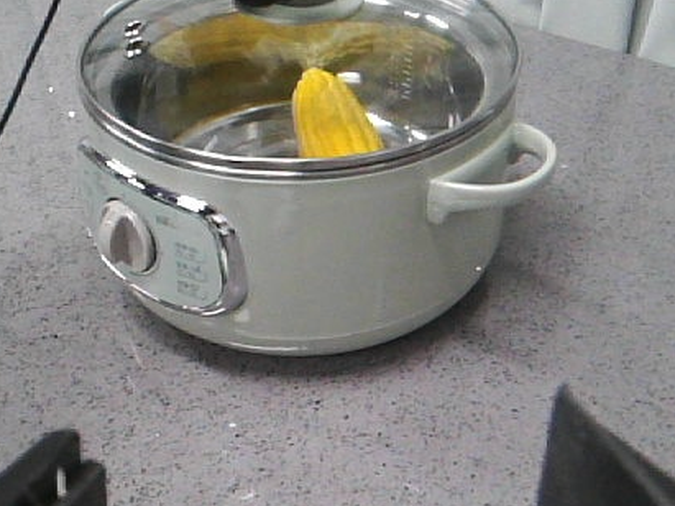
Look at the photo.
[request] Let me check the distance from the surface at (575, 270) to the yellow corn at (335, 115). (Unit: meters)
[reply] 0.181 meters
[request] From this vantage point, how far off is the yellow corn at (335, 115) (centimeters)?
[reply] 47.1 centimeters
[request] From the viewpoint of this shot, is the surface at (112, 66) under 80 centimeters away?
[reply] Yes
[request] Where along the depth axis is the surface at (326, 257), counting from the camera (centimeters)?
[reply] 38.3 centimeters
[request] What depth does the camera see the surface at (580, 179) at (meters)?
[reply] 0.591 meters
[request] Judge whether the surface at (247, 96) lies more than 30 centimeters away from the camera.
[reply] Yes
